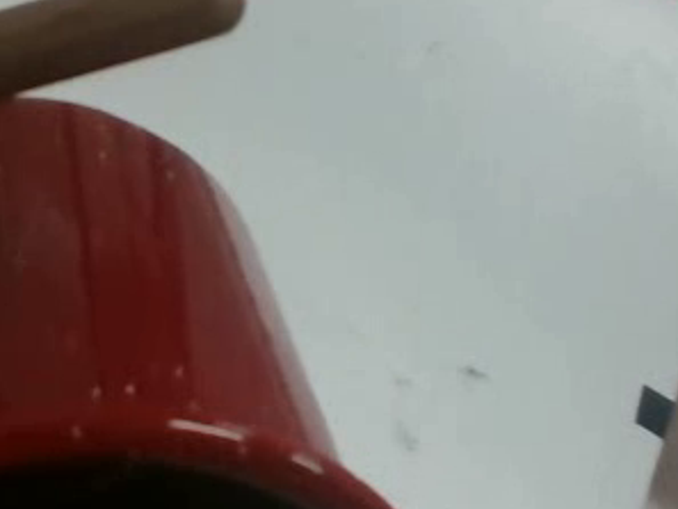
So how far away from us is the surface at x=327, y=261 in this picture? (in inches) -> The depth is 20.1 in.
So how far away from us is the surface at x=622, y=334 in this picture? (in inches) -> The depth is 21.4 in.
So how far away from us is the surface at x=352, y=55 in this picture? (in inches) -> The depth is 22.0 in.
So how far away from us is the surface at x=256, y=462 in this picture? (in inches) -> The depth is 5.7 in.
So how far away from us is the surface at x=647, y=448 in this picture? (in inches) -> The depth is 20.6 in.
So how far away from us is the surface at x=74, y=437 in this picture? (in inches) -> The depth is 5.4 in.
